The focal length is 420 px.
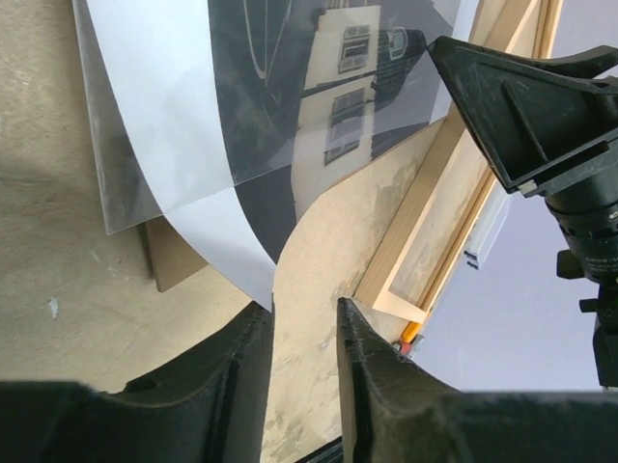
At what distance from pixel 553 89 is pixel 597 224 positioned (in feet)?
0.314

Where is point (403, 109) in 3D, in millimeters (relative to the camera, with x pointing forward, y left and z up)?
(265, -61, 79)

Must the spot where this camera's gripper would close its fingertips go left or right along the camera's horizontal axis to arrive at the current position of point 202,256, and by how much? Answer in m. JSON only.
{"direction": "left", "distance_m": 0.042}

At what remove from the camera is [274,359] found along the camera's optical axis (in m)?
0.281

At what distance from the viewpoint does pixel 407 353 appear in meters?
0.710

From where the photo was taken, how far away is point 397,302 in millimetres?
430

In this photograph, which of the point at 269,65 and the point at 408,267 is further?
the point at 408,267

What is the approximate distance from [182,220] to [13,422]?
122mm

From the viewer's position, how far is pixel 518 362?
2.722 ft

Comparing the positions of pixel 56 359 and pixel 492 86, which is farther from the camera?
pixel 492 86

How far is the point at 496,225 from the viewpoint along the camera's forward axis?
74.5 centimetres

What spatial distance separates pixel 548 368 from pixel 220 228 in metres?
0.867

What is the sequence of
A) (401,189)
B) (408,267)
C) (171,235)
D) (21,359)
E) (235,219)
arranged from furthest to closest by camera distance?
(408,267) > (401,189) > (235,219) > (171,235) > (21,359)

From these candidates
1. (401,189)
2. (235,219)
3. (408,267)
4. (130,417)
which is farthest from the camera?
(408,267)

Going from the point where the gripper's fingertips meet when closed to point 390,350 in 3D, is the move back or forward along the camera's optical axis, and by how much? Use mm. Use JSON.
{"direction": "back", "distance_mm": 55}

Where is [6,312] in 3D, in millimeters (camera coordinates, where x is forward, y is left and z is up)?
(116, 83, -22)

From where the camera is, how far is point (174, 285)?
6.54 inches

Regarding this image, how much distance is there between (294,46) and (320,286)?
0.173 m

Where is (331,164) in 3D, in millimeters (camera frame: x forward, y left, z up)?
(222, -12, 36)

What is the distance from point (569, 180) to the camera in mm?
222

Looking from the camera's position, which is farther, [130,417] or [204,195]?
[204,195]

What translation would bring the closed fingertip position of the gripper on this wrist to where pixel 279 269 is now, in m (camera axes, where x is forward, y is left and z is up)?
(0.084, 0.015, 0.004)

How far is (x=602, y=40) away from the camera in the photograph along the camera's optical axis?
23.85 inches

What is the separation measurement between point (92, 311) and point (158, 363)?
0.051 m

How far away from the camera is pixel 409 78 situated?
0.253 m

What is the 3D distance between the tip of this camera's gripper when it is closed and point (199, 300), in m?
0.060

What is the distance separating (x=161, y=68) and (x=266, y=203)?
0.266 feet
